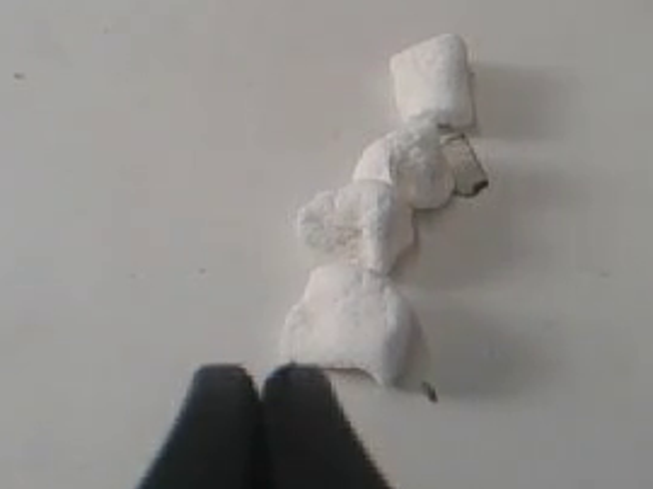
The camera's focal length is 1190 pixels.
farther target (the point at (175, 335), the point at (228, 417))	point at (175, 335)
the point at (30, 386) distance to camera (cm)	26
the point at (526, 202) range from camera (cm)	31
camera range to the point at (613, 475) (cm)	26
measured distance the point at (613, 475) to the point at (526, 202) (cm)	8
